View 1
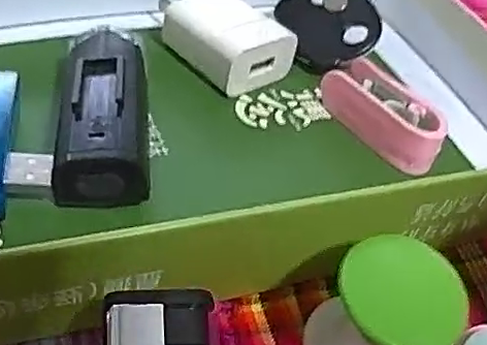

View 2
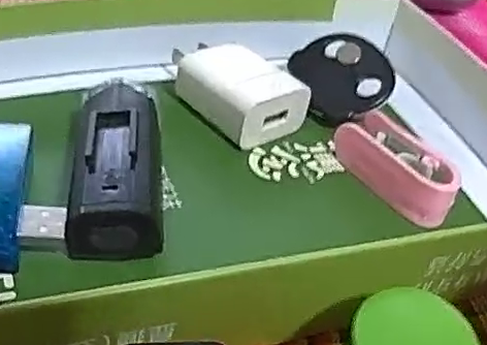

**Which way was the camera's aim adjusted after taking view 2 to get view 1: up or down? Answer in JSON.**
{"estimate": "down"}

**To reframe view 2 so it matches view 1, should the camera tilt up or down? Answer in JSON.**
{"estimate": "down"}

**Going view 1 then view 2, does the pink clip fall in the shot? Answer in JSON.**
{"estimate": "yes"}

